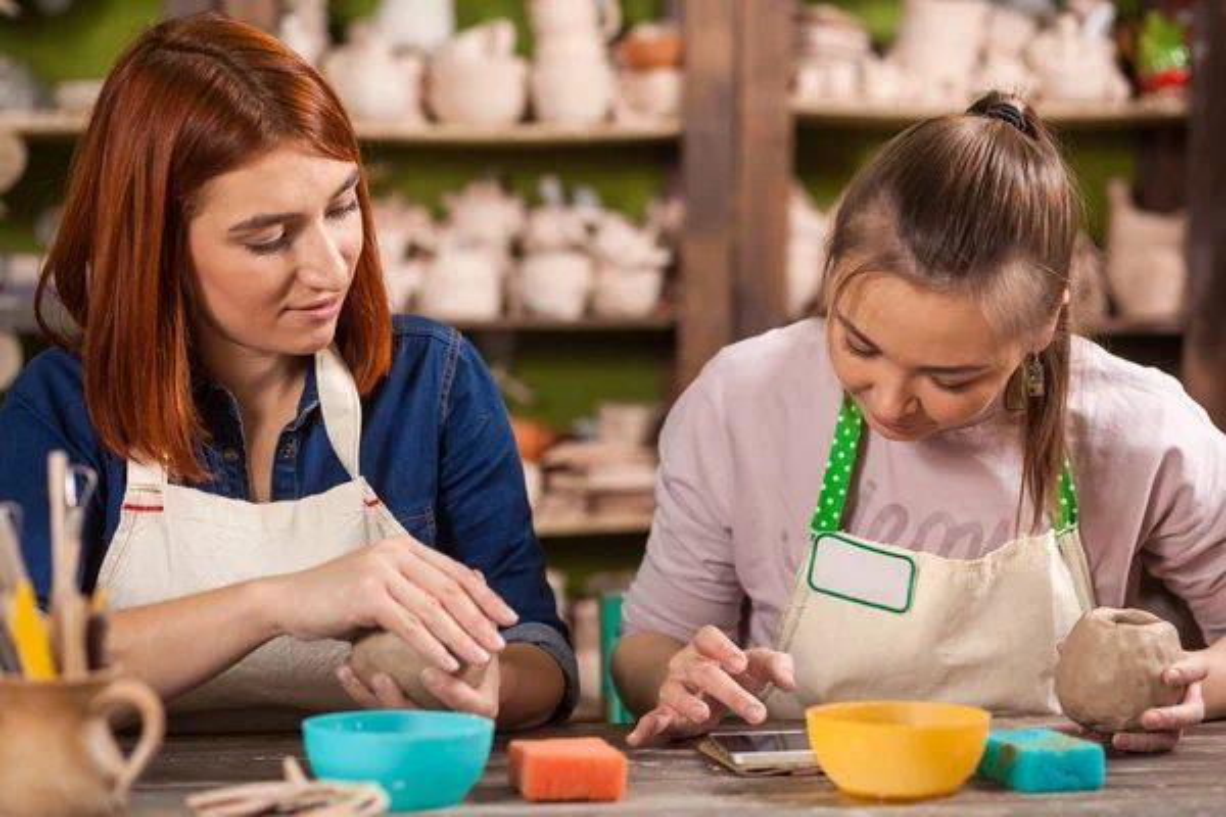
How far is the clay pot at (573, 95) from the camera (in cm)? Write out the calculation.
Opposite edges: (531, 95), (615, 95)
Actual span ≈ 18.8 cm
Apparent span = 615 - 531 = 84 px
Focal length ≈ 1610 px
Distance from the camera = focal length · actual span / apparent span = 1610 · 18.8 / 84 = 360.3 cm
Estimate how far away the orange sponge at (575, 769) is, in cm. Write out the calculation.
Opposite edges: (508, 769), (628, 769)
Actual span ≈ 8.9 cm
Apparent span = 628 - 508 = 120 px
Distance from the camera = focal length · actual span / apparent span = 1610 · 8.9 / 120 = 119.4 cm
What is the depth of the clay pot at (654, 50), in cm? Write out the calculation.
Opposite edges: (617, 49), (682, 49)
Actual span ≈ 14.5 cm
Apparent span = 682 - 617 = 65 px
Distance from the camera = focal length · actual span / apparent span = 1610 · 14.5 / 65 = 359.2 cm
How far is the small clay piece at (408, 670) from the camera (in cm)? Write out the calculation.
Opposite edges: (351, 646), (477, 687)
Actual span ≈ 11.2 cm
Apparent span = √((477 - 351)² + (687 - 646)²) = 133 px
Distance from the camera = focal length · actual span / apparent span = 1610 · 11.2 / 133 = 135.6 cm
